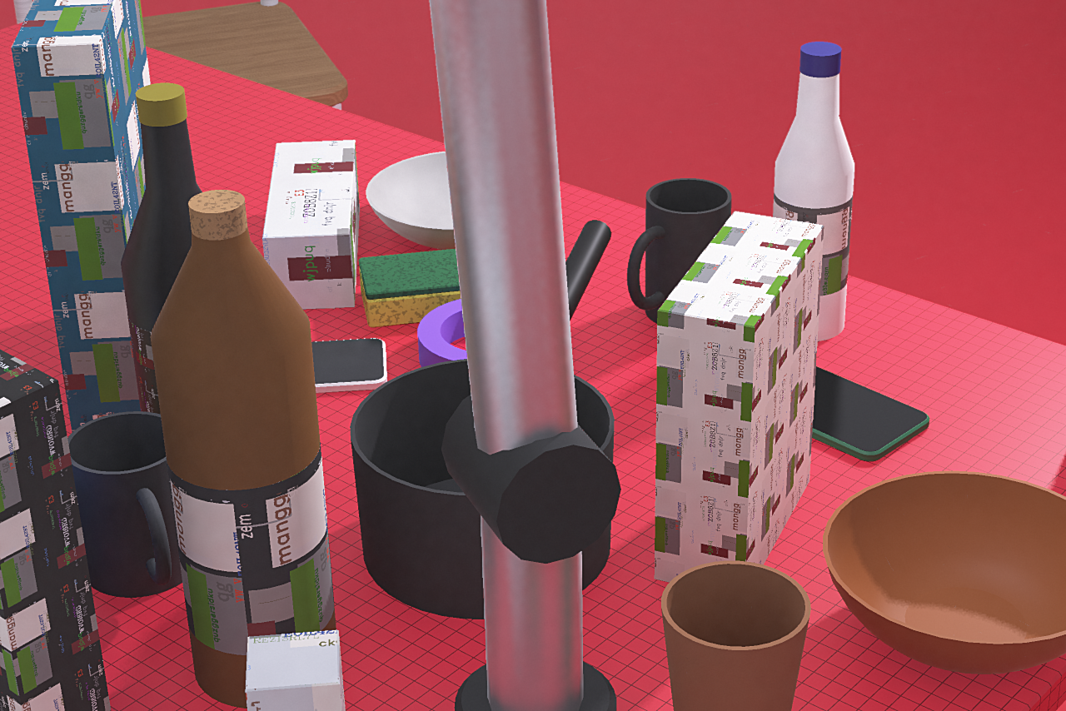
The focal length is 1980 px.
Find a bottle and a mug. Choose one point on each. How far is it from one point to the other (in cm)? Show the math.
Bottle: at (241, 449), depth ≈ 108.9 cm
Mug: at (674, 236), depth ≈ 153.6 cm
Difference across the image ≈ 30.6 cm
Depth difference = 153.6 - 108.9 = 44.7 cm
Total distance = √(difference across the image² + depth difference²) = √(30.6² + 44.7²) = 54.2 cm
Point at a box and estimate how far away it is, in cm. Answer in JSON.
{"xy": [736, 393], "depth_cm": 119.0}
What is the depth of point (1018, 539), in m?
1.269
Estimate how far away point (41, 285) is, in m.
1.665
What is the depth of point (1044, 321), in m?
3.149
